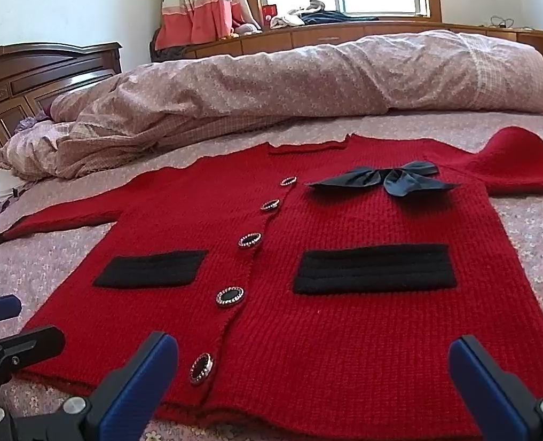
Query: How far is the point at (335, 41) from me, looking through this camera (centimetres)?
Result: I'd say 206.4 centimetres.
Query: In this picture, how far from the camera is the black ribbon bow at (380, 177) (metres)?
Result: Roughly 0.352 metres from the viewpoint.
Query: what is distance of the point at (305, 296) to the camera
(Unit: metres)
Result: 0.225 metres.
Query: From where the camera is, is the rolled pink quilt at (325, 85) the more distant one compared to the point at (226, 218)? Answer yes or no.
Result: yes
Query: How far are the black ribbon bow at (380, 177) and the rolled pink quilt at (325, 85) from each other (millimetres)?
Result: About 357 millimetres apart.
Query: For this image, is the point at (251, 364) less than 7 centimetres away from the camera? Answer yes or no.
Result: no
